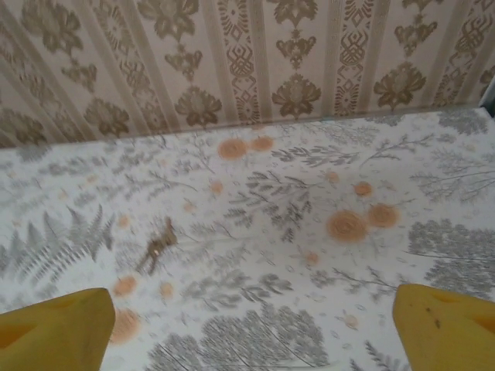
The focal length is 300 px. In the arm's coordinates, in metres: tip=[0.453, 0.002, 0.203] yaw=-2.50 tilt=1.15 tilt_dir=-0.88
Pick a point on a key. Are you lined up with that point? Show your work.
Key: pixel (158, 250)
Where the gripper would land if it went straight down: below the image
Error right in the image ≈ -0.123 m
Error up in the image ≈ 0.127 m
Image right, in the arm's axes = (cos(yaw), sin(yaw)) = (cos(-2.50), sin(-2.50)) = (-0.801, -0.598)
Image up, in the arm's axes = (-sin(yaw), cos(yaw)) = (0.598, -0.801)
Move = error right * image right + error up * image up = -0.123 * (-0.801, -0.598) + 0.127 * (0.598, -0.801) = (0.174, -0.028) m
Goal = tip + move = (0.453, 0.002) + (0.174, -0.028) = (0.627, -0.026) m
Distance to move = sqrt(0.174^2 + (-0.028)^2) = 0.176 m
Lined up (within 0.02 m)? 0.176 >= 0.02, so no
